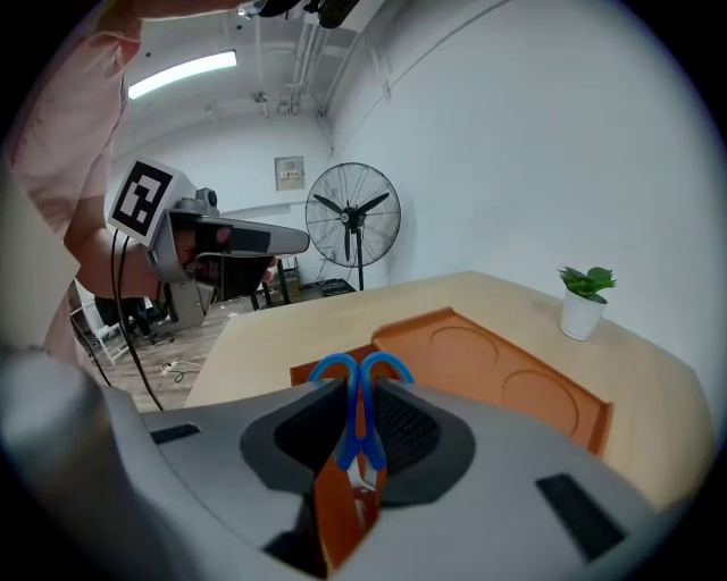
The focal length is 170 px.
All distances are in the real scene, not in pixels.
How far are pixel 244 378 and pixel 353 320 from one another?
24.2 centimetres

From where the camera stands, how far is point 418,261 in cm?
108.3

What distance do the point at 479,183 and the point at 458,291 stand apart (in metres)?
0.51

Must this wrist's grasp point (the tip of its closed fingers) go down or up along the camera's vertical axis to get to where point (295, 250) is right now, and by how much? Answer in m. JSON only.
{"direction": "up", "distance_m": 0.095}

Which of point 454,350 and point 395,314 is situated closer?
point 454,350

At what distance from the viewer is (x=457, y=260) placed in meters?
0.81

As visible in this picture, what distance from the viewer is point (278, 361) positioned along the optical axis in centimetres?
26.4

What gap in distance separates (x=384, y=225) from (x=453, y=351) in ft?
3.48

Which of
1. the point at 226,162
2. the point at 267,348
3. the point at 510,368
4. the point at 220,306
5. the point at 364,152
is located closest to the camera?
the point at 510,368

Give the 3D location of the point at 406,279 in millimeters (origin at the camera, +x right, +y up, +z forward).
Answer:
(321, 102, 1252)

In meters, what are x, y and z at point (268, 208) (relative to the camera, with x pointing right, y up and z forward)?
(-1.390, 1.259, 2.193)

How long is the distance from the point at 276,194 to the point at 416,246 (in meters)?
2.25

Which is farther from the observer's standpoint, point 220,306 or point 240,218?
point 220,306

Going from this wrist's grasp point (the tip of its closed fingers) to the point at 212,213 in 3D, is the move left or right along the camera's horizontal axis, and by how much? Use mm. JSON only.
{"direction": "left", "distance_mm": 145}

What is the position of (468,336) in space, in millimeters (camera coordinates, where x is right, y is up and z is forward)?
(133, -54, 193)

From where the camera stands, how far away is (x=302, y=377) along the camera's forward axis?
0.587 ft

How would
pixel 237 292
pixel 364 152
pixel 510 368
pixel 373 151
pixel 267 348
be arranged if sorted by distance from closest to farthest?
pixel 510 368 → pixel 237 292 → pixel 267 348 → pixel 373 151 → pixel 364 152

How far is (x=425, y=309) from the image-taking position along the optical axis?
41.2cm

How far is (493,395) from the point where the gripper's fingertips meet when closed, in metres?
0.12

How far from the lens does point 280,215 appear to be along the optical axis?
2.28m

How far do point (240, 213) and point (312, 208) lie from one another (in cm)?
175.0

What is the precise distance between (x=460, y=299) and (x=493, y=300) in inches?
4.11

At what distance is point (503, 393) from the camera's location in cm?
11.2

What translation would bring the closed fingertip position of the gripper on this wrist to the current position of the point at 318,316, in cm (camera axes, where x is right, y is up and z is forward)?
(-10.2, -0.3, 30.6)

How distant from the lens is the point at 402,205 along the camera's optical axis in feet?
3.60

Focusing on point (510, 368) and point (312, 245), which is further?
point (312, 245)

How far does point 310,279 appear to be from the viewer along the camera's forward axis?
278.5 cm
